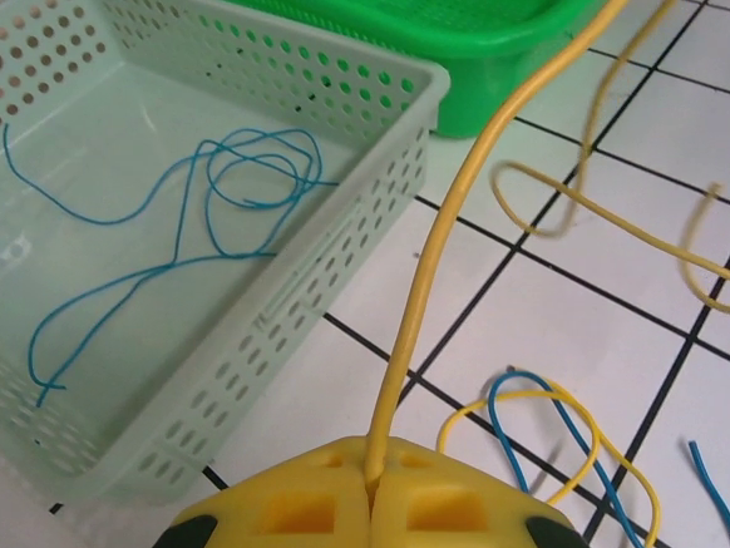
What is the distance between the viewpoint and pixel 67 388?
0.267 m

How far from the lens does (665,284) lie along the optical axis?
26.8cm

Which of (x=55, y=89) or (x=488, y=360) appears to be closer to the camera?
(x=488, y=360)

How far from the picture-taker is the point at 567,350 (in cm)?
25.3

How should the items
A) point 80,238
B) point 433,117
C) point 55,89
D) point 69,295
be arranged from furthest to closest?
point 55,89, point 80,238, point 69,295, point 433,117

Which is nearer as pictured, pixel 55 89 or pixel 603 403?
pixel 603 403

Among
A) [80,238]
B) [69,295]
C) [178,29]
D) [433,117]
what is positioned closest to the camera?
[433,117]

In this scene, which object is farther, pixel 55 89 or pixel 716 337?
pixel 55 89

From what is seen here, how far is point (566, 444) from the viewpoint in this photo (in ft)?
0.749

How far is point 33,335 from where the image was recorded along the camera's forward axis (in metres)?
0.289

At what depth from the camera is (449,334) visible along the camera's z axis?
266mm

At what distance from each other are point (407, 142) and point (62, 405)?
227 millimetres

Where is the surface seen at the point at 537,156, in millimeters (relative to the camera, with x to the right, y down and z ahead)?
(115, -78, 330)

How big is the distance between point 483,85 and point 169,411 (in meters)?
0.242

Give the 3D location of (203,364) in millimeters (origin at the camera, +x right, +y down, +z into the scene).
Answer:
(-59, 33, 181)

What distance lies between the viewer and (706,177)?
0.306 metres

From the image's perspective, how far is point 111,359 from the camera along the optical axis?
0.904ft

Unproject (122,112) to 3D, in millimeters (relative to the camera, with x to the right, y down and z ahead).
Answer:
(-196, -131, 400)

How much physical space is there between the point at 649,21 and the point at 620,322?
0.279m

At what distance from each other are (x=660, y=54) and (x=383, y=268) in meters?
0.280

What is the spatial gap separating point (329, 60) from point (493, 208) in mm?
134

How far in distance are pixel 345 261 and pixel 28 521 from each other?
19.7 cm

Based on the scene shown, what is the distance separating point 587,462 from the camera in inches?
8.63
